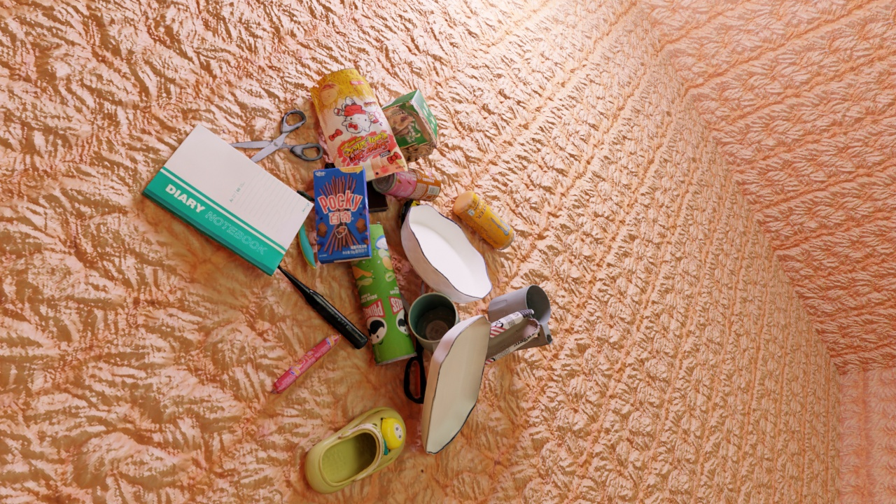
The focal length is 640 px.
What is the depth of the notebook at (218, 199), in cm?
94.8
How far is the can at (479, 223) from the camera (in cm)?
135.9
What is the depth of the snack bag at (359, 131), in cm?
113.0
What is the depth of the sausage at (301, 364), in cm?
97.1
